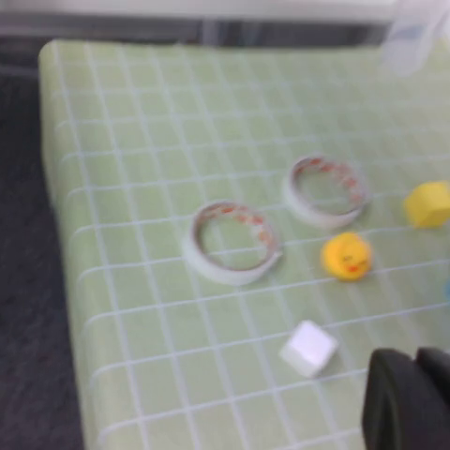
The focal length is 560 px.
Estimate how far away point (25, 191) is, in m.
1.542
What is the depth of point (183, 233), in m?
0.578
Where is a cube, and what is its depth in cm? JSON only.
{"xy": [429, 205], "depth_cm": 60.8}
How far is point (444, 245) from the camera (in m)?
0.630
